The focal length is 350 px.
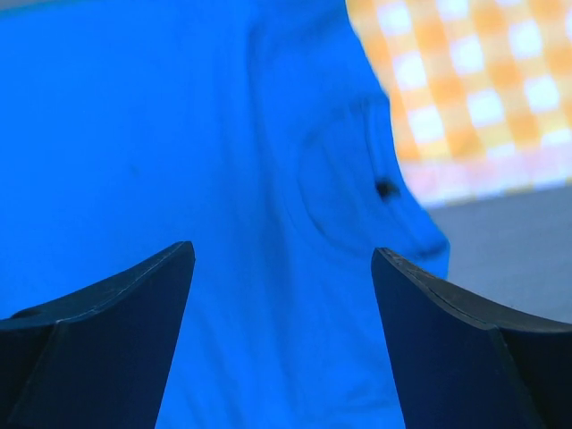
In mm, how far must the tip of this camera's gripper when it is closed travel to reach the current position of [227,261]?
162

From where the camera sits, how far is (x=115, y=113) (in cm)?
31.6

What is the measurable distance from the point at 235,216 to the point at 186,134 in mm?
86

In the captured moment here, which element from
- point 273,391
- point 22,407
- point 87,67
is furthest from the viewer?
point 87,67

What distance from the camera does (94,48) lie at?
1.050 feet

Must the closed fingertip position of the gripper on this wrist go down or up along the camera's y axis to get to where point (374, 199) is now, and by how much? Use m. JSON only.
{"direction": "up", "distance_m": 0.030}

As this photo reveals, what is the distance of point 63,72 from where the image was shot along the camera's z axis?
32.1cm

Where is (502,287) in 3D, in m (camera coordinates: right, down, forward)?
(0.183, 0.062, 0.295)

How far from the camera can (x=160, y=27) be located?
1.037 feet

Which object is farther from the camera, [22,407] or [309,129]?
[309,129]

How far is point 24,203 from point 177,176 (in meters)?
0.144

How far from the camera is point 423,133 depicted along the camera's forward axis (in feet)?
0.989

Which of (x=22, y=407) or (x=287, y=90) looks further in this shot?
(x=287, y=90)

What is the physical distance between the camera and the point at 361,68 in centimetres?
29.6

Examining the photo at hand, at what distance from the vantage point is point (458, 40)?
0.304 metres

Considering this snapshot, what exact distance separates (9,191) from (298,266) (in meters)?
0.272

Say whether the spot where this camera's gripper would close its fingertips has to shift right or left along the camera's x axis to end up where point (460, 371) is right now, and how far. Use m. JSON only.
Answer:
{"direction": "right", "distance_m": 0.041}

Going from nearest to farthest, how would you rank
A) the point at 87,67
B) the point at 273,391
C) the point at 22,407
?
the point at 22,407
the point at 273,391
the point at 87,67

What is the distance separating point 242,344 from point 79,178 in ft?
0.684

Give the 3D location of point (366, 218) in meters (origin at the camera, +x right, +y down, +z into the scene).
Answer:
(0.067, 0.004, 0.297)

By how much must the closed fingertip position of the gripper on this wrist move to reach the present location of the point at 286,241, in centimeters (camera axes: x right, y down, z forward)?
(0.2, 0.6, 14.9)

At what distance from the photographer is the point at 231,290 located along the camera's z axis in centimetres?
30.0

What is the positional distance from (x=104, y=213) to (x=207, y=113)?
0.129m

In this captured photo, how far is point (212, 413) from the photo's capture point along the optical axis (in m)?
0.295

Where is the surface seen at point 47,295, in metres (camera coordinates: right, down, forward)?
(-0.214, 0.073, 0.309)

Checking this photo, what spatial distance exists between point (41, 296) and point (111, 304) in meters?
0.292
